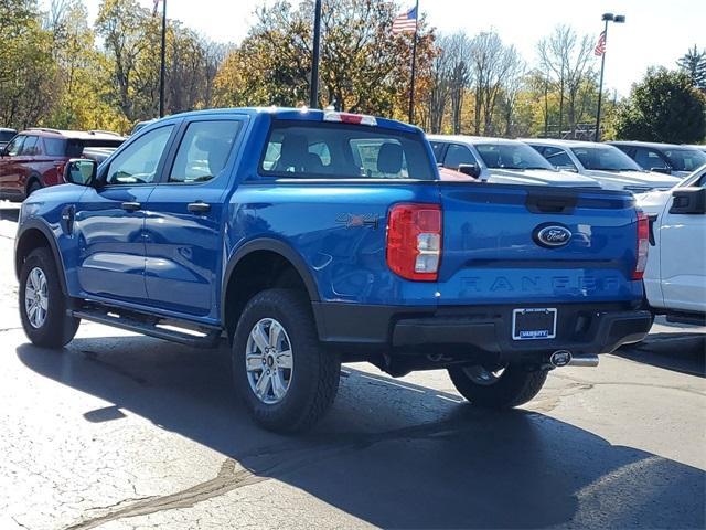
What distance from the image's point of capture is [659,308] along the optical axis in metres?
8.31

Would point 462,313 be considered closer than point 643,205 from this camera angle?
Yes

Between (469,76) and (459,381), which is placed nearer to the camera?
(459,381)

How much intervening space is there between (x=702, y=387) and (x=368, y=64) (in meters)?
31.5

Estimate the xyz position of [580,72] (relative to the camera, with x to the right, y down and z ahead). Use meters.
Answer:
(16.61, -14.04, 65.69)

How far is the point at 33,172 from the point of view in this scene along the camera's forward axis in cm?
1873

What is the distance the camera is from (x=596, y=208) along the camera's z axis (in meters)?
5.09

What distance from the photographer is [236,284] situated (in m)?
5.63

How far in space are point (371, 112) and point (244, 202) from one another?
33373 millimetres

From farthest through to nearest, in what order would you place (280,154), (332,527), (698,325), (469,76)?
1. (469,76)
2. (698,325)
3. (280,154)
4. (332,527)

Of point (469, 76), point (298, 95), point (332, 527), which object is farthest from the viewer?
point (469, 76)

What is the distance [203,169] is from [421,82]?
34997 mm

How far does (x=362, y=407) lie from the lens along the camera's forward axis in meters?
6.04

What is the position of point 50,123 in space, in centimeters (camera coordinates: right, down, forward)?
(-1722, -806, 5122)

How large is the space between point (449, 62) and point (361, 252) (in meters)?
64.8

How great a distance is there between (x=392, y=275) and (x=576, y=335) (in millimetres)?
1193

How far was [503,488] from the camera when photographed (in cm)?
453

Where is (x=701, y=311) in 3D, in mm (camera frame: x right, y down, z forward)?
(3094, 417, 8008)

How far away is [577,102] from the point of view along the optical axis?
74.4 meters

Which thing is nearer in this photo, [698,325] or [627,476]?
[627,476]

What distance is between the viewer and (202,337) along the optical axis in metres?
5.90

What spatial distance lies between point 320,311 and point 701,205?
4.34 metres

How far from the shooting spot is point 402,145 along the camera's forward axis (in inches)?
262
